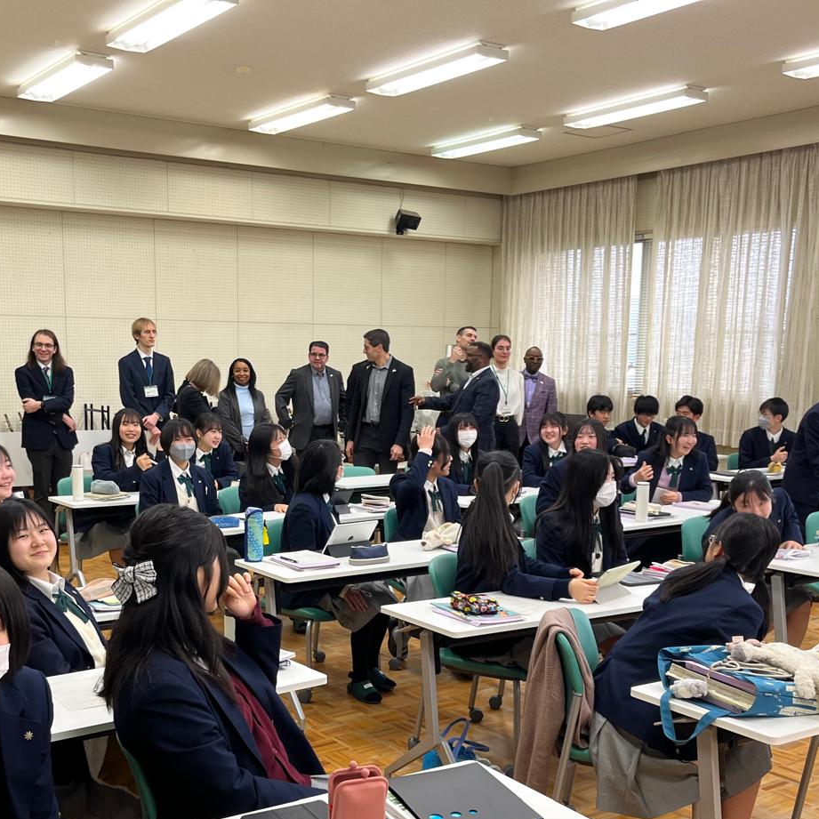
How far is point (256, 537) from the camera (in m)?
4.863
